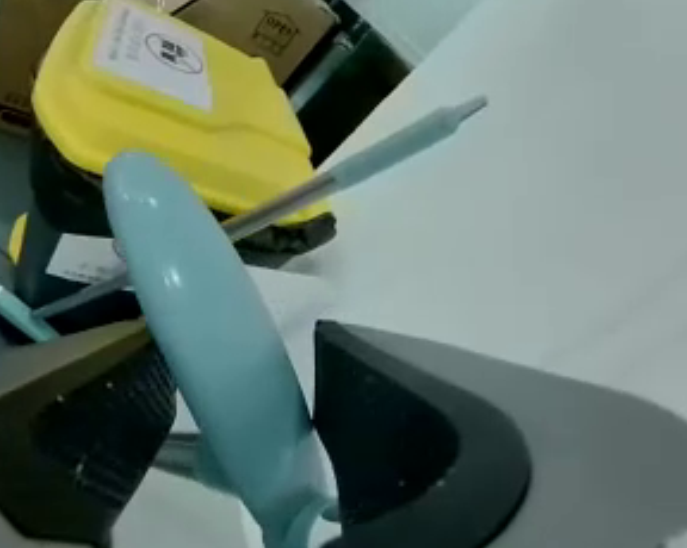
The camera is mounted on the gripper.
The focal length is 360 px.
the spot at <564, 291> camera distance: 32.3 cm
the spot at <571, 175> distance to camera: 31.7 cm
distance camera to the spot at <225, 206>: 36.1 cm
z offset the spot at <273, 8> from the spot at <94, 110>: 38.3 cm
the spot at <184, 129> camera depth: 32.8 cm
